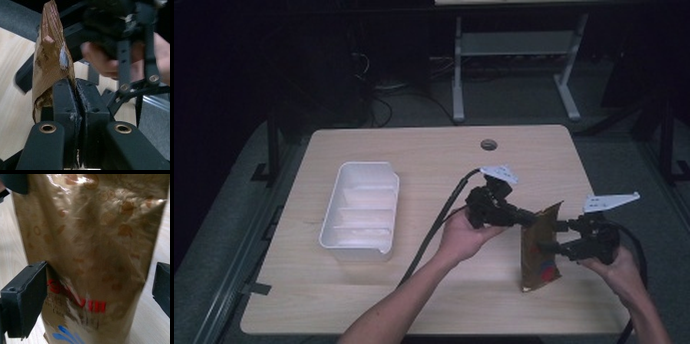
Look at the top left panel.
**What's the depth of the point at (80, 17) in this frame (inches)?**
About 8.3 in.

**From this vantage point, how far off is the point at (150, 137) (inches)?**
The camera is 49.4 in from the point at (150, 137).

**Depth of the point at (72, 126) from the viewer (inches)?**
Depth: 3.1 in.

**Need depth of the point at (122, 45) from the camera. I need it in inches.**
The camera is 7.3 in from the point at (122, 45).

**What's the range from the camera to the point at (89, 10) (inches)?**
Looks like 7.9 in.

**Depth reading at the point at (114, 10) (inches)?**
7.4 in or so.

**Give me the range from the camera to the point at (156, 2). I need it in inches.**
About 7.3 in.

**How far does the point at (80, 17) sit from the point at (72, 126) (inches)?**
Roughly 6.2 in in a straight line.

